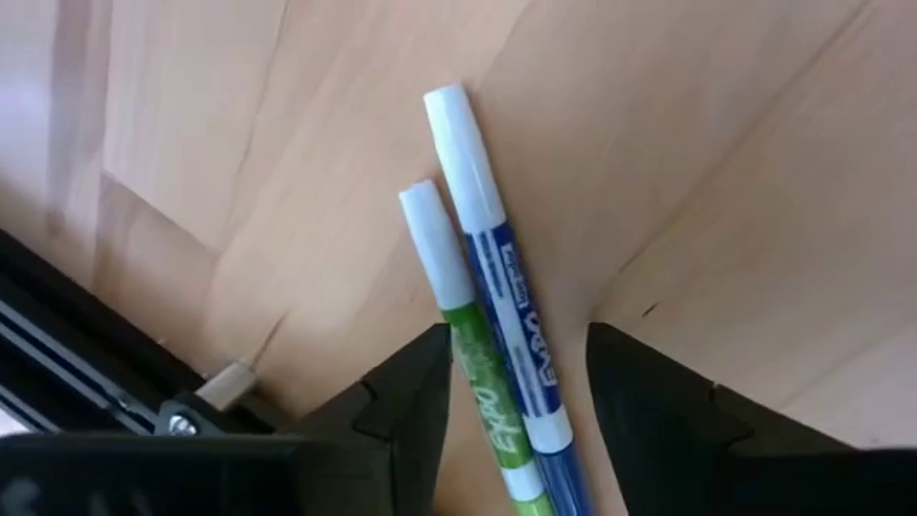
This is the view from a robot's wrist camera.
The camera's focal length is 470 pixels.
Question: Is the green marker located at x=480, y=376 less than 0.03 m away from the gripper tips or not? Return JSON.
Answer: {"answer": true}

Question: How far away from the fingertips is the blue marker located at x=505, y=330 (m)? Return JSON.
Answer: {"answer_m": 0.003}

